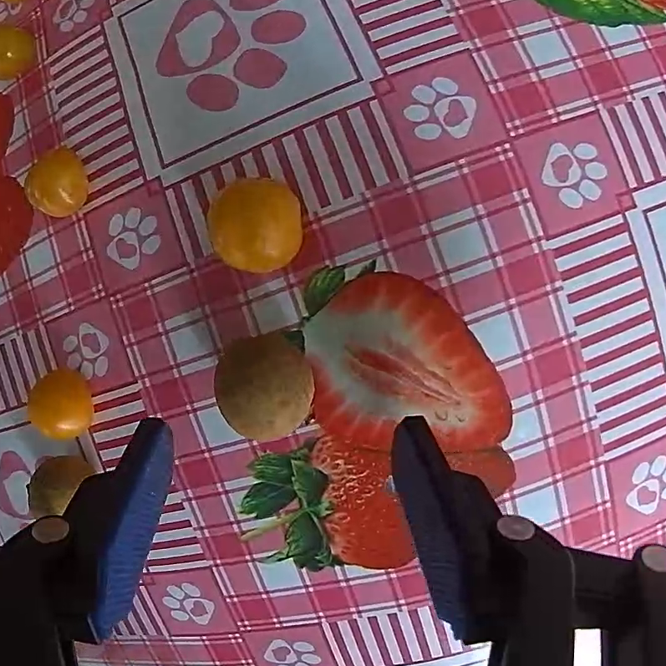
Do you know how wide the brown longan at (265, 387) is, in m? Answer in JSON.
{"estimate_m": 0.025}
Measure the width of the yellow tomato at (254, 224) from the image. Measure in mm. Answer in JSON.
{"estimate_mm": 25}
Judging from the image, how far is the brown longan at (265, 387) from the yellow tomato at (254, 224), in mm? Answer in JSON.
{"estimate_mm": 40}
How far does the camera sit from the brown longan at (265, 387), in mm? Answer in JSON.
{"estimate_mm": 124}
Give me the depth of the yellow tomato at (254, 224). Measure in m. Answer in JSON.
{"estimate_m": 0.124}
